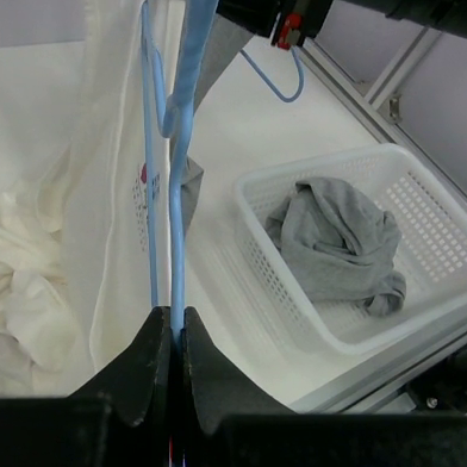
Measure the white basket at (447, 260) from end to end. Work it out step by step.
Real size ≈ 26.9 cm
Edges: (318, 157), (413, 332)
Size in the image = √((413 − 318)² + (332 − 157)²) = 199 px
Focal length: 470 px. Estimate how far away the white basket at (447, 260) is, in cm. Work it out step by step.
Distance from the camera = focal length × real size ÷ size in the image = 470 × 26.9 ÷ 199 = 63.5 cm
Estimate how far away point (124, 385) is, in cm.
8.5
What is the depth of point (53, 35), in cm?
80.0
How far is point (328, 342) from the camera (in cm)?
50.4
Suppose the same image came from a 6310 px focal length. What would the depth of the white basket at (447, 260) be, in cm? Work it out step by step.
Distance from the camera = focal length × real size ÷ size in the image = 6310 × 26.9 ÷ 199 = 853.0 cm
